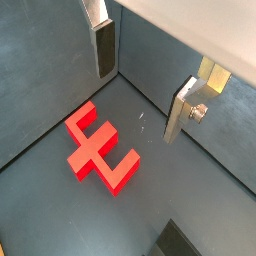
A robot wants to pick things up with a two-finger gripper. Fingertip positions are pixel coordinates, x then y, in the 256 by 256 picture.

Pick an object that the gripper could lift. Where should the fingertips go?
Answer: [[97, 182], [120, 136]]

